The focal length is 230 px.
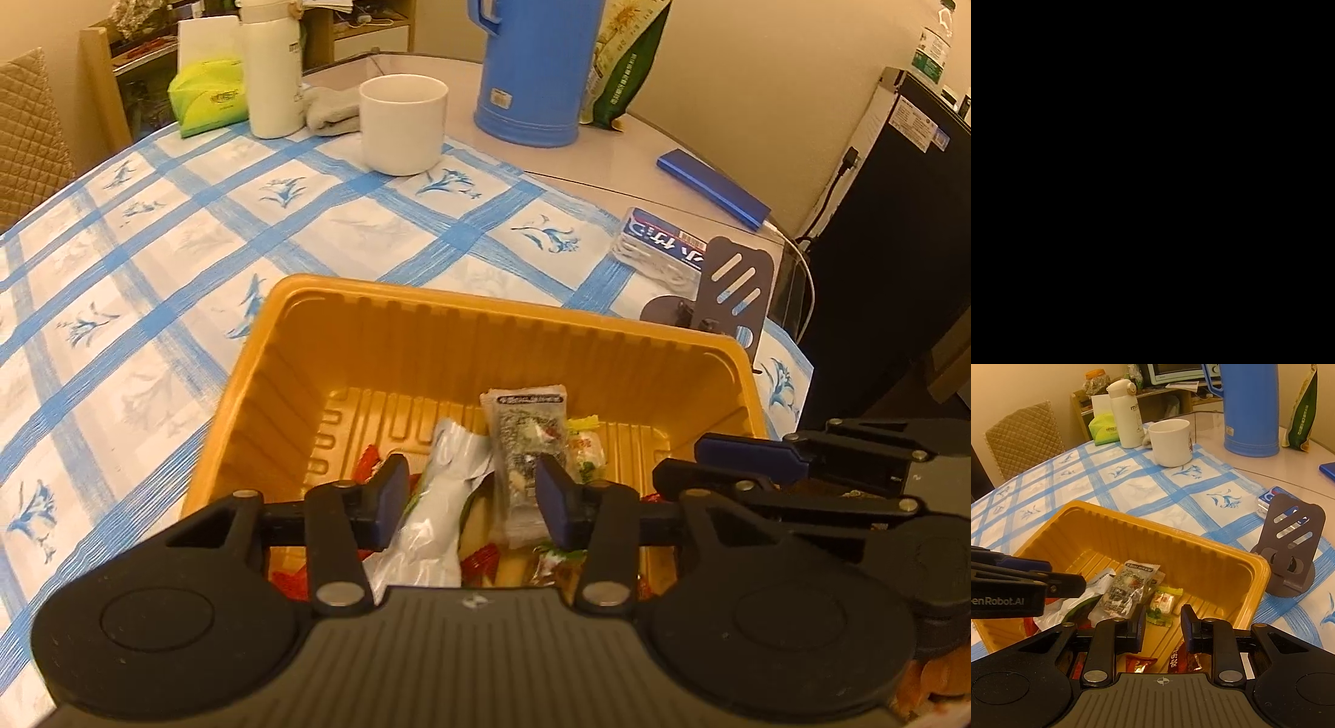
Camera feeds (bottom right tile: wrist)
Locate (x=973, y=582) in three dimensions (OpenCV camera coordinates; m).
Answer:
(-0.082, 0.016, 0.080)

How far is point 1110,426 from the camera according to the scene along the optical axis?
0.601 m

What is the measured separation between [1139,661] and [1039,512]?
384 mm

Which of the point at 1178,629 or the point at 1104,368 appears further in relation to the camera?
the point at 1104,368

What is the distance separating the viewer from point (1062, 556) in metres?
0.305

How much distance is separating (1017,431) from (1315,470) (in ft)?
4.485

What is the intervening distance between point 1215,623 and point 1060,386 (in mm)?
1523

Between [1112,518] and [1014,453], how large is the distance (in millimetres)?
1216

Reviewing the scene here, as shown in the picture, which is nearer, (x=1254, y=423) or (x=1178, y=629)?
(x=1178, y=629)

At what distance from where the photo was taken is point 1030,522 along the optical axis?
0.427m

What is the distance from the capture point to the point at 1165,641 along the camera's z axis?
0.704ft

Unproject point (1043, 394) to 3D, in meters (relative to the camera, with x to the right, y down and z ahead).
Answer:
(-0.677, -0.922, 1.061)

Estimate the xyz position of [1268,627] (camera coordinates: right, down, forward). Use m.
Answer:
(0.047, 0.033, 0.081)

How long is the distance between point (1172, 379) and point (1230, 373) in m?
0.906

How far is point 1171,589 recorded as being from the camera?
0.811ft

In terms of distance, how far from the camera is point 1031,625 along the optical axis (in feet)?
0.762

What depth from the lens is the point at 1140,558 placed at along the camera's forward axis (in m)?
0.266

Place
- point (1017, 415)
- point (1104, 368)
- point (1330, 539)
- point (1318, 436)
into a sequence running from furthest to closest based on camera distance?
point (1104, 368) > point (1017, 415) > point (1318, 436) > point (1330, 539)

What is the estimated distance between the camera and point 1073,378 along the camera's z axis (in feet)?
3.495

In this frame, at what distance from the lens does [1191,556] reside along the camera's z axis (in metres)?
0.216

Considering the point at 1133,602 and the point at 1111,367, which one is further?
the point at 1111,367

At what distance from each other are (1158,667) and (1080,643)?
0.461 feet

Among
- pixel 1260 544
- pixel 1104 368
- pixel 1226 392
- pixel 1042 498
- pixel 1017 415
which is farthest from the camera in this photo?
pixel 1104 368
